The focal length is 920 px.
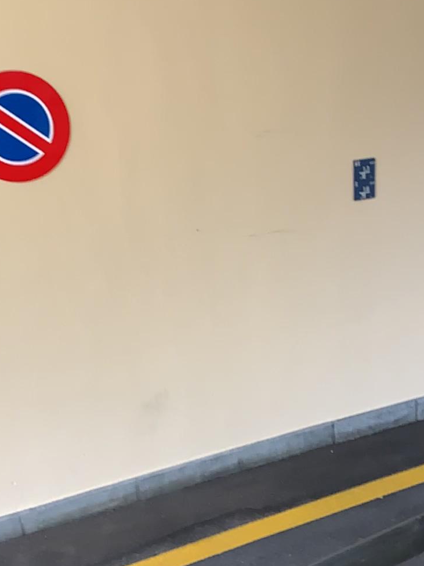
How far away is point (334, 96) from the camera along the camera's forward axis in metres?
4.96

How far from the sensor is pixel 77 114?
14.4 ft

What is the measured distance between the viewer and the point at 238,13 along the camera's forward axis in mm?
4636

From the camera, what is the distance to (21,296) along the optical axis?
4.48 metres

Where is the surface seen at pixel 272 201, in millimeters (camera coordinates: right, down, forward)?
(330, -440, 4965)

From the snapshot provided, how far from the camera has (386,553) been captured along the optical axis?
1067 millimetres

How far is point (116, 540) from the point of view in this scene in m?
4.63

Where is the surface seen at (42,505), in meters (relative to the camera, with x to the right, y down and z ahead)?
(-0.88, 1.16, 4.77)

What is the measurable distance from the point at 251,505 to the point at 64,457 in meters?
1.04

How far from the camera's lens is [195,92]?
182 inches

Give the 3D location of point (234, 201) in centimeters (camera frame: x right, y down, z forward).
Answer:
(12, -43, 487)

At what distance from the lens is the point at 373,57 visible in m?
4.96

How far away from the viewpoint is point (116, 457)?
4.90 meters
